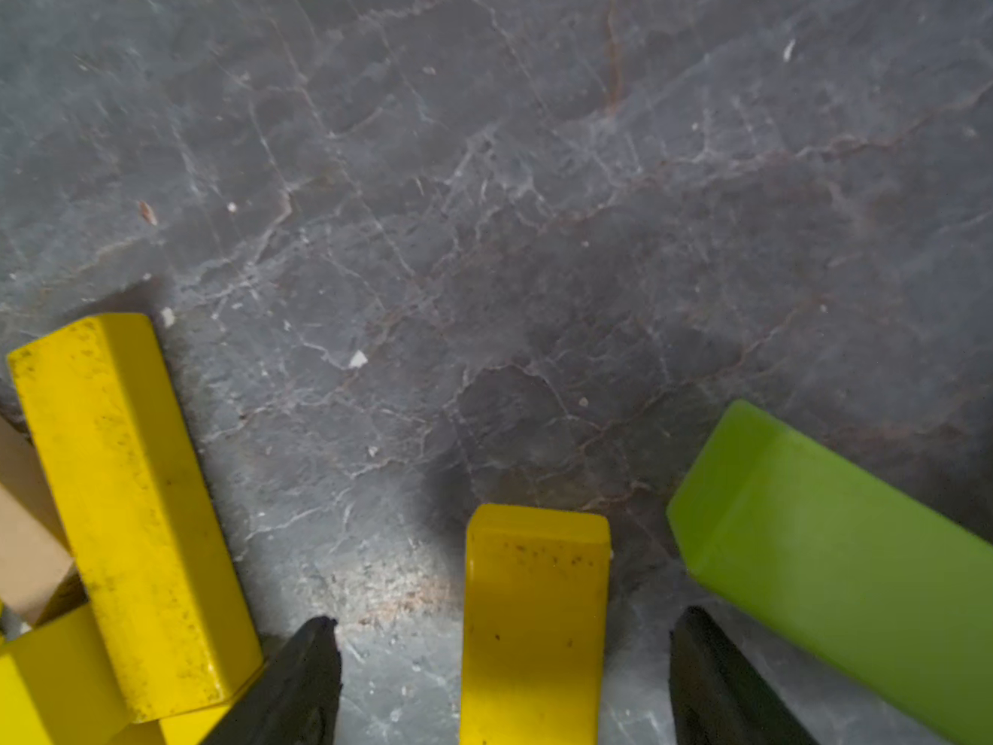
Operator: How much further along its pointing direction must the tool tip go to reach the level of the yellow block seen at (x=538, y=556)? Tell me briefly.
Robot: 0.014 metres more.
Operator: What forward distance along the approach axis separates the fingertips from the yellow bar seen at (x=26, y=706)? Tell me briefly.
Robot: 0.005 metres from the fingertips.
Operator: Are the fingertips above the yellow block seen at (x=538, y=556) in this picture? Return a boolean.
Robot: False.
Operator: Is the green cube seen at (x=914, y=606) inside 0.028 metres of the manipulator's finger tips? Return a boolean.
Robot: false
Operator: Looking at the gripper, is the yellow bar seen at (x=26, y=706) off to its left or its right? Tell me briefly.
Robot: Left, judging by the image.
